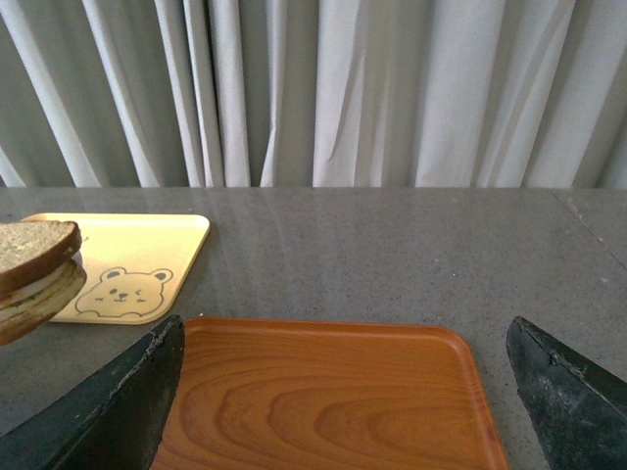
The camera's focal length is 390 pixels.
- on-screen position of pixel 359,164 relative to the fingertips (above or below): Above
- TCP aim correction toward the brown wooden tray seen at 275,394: Left: 1.7 in / down: 8.9 in
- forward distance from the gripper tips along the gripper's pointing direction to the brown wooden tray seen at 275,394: 6.2 in
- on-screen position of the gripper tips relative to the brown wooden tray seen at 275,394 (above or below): Above
